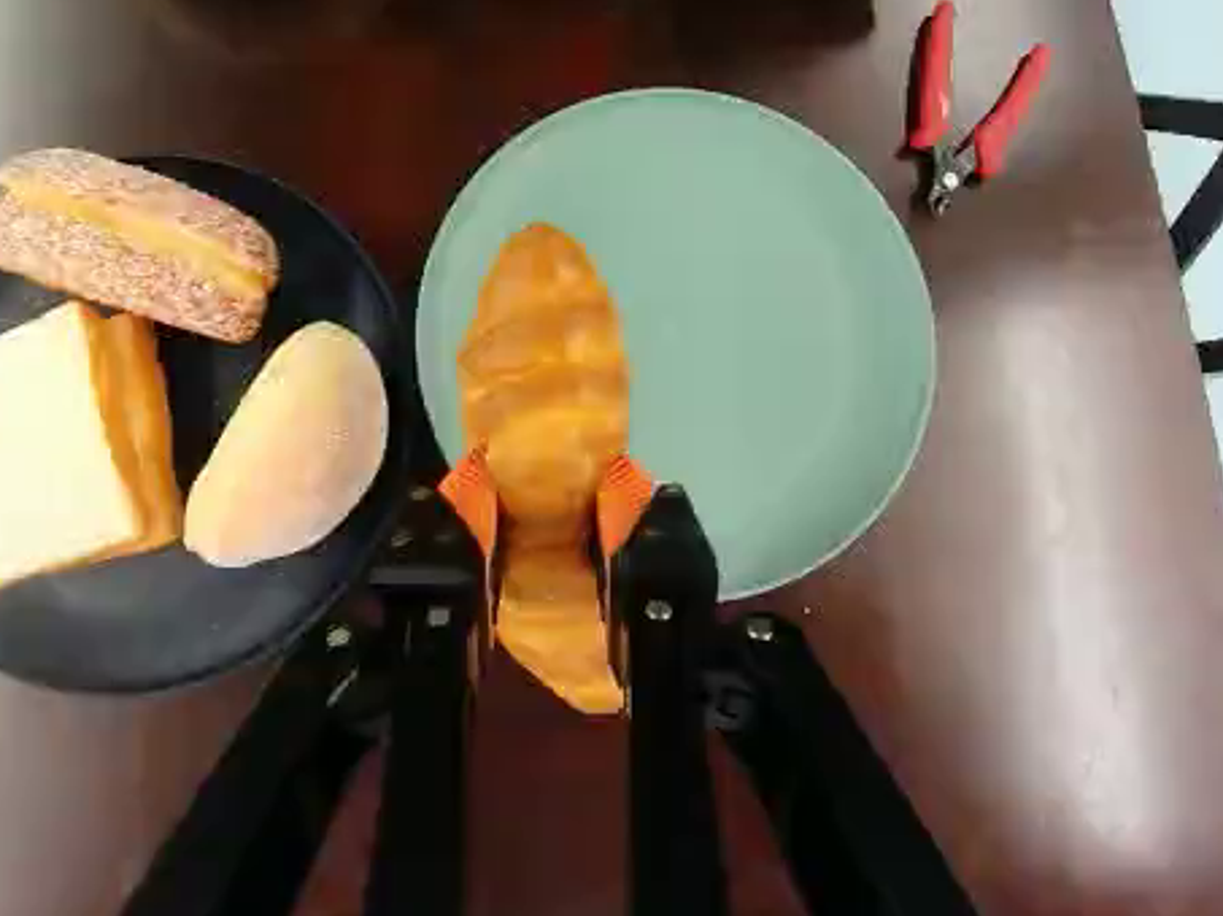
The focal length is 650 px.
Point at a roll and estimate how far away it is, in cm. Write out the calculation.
Position in the image: (292, 447)
Opposite edges: (229, 566), (366, 346)
Size in the image = sqrt((366 - 229)**2 + (566 - 346)**2) = 259 px
Real size ~ 11.0 cm
Distance from the camera = focal length * real size / size in the image = 650 * 11.0 / 259 = 27.6 cm
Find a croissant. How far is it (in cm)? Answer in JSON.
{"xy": [549, 355], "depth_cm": 17.1}
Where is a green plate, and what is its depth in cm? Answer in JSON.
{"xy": [792, 355], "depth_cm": 33.3}
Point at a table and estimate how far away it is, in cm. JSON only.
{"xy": [1062, 749], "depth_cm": 31.5}
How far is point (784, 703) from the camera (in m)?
0.109
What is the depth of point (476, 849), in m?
0.297
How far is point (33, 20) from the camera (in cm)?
35.1
